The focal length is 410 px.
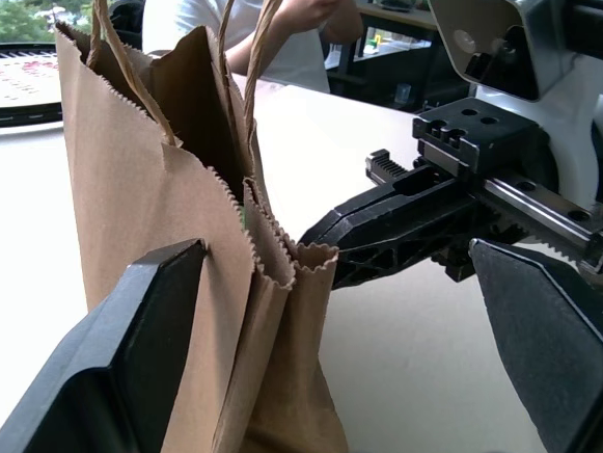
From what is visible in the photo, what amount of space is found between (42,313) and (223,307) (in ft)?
0.643

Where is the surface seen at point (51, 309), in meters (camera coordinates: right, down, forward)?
(-0.145, 0.048, 0.238)

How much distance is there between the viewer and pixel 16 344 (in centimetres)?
21.6

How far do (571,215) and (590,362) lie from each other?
0.067 metres

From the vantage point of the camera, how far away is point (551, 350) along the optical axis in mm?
72

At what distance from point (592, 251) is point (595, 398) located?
61mm

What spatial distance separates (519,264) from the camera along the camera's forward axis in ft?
0.275

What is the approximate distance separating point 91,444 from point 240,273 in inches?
1.57

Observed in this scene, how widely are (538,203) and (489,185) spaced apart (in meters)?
0.016

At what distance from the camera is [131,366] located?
2.51 inches

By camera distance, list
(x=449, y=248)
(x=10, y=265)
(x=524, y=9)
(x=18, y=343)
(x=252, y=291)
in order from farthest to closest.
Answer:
1. (x=10, y=265)
2. (x=18, y=343)
3. (x=449, y=248)
4. (x=524, y=9)
5. (x=252, y=291)

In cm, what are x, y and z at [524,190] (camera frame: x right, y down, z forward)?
(7.1, -1.1, 12.9)

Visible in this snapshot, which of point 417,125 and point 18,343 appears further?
point 18,343

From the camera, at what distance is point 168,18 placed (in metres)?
0.825

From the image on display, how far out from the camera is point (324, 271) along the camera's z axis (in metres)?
0.085

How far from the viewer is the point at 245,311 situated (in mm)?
87

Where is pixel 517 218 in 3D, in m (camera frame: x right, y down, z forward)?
(0.068, -0.002, 0.127)

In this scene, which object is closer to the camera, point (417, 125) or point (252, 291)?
point (252, 291)

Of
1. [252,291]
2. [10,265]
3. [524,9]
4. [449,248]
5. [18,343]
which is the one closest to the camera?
[252,291]

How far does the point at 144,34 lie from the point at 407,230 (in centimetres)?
88.4

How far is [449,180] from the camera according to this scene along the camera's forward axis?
14.2 centimetres

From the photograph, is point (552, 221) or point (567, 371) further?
point (552, 221)

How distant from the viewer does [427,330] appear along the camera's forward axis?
9.78 inches
